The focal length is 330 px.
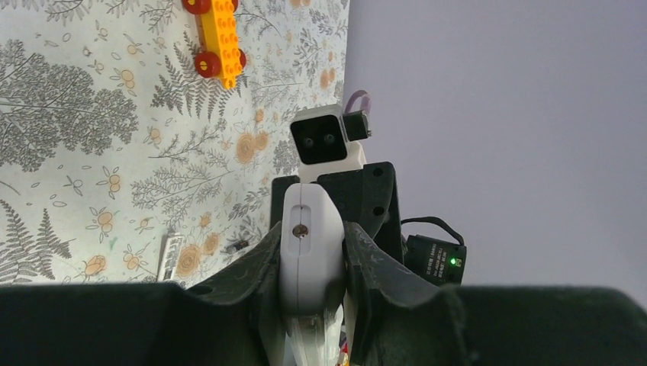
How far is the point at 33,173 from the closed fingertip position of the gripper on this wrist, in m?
0.239

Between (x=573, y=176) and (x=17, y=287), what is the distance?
0.810 meters

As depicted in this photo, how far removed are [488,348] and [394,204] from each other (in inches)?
7.85

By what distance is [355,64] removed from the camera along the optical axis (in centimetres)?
77.7

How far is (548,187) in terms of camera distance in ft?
2.202

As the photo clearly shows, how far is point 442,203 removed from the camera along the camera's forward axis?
30.35 inches

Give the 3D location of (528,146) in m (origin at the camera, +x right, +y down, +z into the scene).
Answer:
(0.420, -0.084, 0.671)

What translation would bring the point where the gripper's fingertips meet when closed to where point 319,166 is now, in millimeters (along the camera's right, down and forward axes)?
(-3, -35, 125)

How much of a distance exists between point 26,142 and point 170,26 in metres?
0.170

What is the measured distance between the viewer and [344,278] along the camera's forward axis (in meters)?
0.108

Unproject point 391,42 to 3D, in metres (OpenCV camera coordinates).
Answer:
(0.150, -0.324, 0.734)

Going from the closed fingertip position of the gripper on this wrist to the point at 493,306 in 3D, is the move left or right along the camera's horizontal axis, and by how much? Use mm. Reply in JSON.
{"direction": "right", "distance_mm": 19}

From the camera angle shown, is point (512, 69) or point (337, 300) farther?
point (512, 69)

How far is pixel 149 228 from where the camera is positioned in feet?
1.134

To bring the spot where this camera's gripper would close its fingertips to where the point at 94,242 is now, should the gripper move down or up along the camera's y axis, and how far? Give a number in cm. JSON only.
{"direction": "down", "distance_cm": 3.3}

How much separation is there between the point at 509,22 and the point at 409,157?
1.090 ft

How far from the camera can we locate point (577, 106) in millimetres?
621

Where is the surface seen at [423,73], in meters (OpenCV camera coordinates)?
(0.219, -0.250, 0.723)

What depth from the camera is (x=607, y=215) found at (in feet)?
2.091

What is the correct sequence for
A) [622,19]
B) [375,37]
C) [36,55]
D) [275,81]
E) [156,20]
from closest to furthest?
[36,55]
[156,20]
[275,81]
[622,19]
[375,37]

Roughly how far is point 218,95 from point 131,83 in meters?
0.116

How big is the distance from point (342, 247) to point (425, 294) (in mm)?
45

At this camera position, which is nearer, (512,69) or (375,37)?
(512,69)

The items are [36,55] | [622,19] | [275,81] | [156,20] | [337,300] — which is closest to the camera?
[337,300]

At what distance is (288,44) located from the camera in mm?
530

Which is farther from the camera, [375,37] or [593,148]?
[375,37]

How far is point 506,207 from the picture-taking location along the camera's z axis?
2.345 ft
